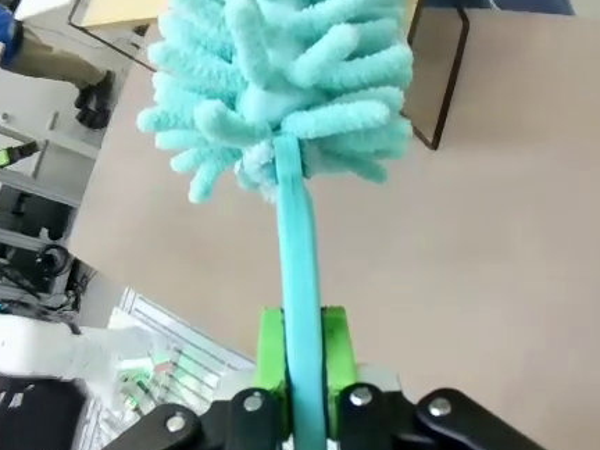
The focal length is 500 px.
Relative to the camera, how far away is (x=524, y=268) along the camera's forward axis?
0.568 meters

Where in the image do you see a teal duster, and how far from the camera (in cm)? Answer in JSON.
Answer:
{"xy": [286, 13], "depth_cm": 13.7}

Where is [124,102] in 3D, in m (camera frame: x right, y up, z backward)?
(-0.416, 0.290, -1.108)

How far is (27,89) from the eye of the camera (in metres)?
3.618

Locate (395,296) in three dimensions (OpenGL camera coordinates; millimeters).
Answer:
(127, -96, -654)

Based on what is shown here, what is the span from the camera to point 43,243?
234.3 cm

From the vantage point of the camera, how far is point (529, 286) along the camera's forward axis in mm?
559

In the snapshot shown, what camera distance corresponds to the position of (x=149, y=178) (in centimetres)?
99.2

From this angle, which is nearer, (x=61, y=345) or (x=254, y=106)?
(x=254, y=106)

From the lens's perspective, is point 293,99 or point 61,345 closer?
point 293,99

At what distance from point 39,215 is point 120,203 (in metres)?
1.833

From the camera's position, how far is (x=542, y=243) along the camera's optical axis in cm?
56.0

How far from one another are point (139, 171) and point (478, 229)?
27.73 inches

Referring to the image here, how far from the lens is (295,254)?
136mm

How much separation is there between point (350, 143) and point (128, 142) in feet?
3.297

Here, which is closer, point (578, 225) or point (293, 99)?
point (293, 99)

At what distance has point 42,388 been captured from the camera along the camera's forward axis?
2146 millimetres

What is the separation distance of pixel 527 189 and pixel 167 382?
32.39 inches
